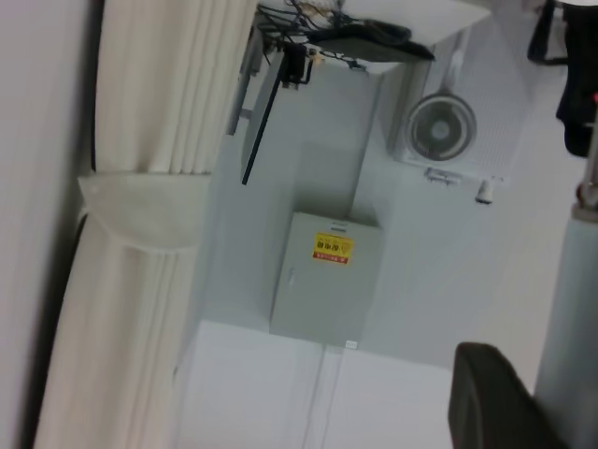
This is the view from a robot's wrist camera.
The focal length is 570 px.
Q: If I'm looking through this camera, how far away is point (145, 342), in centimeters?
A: I'd estimate 75.4 centimeters.
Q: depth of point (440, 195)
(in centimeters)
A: About 307.8 centimeters.
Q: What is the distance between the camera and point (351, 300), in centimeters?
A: Looks like 318.8 centimeters.
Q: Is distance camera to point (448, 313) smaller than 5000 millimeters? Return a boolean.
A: true
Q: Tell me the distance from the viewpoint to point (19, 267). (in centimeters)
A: It's about 63.1 centimeters away.
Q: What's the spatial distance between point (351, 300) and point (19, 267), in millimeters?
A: Somewhere around 2657 millimeters.
